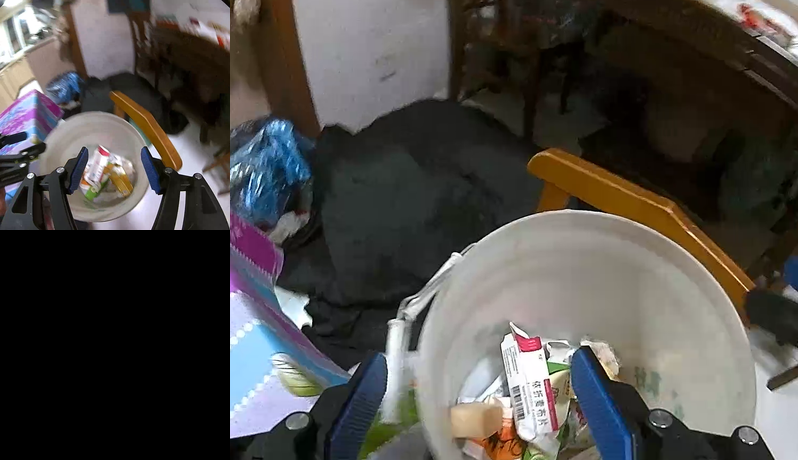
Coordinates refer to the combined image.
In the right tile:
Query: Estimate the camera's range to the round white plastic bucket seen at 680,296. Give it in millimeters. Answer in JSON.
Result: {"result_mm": 265}
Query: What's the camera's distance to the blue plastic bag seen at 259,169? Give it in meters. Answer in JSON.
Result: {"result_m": 0.636}
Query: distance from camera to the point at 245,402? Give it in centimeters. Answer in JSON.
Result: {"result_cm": 14.2}
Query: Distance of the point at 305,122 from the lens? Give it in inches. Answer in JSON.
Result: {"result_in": 34.5}
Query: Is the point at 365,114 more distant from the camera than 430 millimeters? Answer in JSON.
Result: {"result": true}
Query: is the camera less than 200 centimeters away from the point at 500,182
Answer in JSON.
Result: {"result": true}
